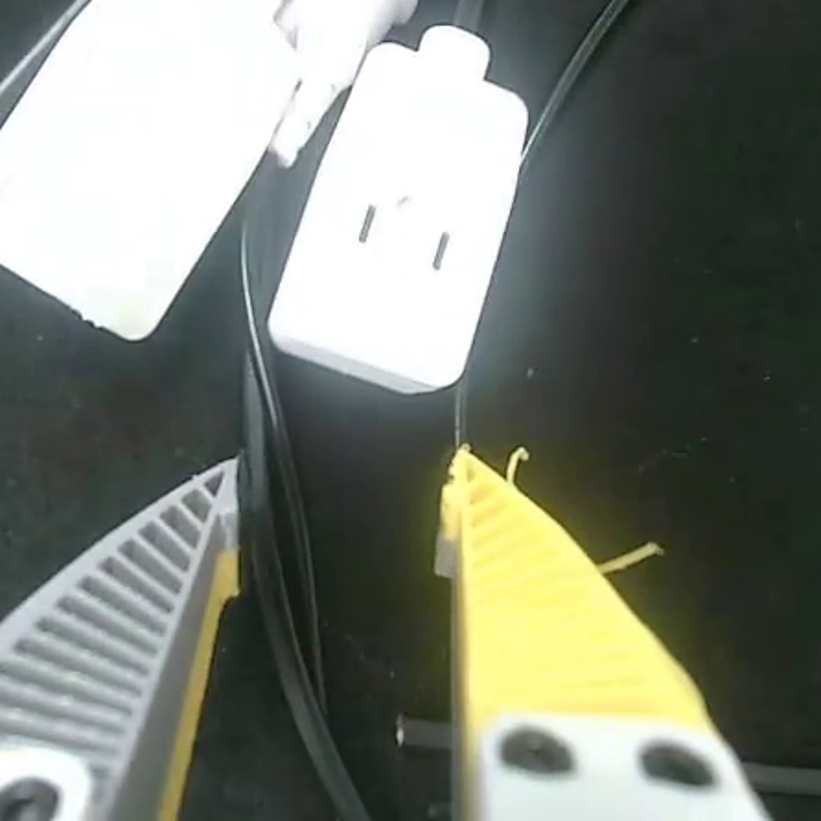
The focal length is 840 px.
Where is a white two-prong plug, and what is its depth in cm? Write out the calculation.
Location: (381, 295)
Opposite edges: (355, 374), (469, 34)
Apparent span = √((469 − 355)² + (374 − 34)²) = 359 px
True span ≈ 5.9 cm
Distance = focal length × true span ÷ apparent span = 840 × 5.9 ÷ 359 = 13.8 cm
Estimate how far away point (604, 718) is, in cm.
7.8
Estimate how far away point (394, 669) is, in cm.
14.5
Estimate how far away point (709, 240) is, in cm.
16.0
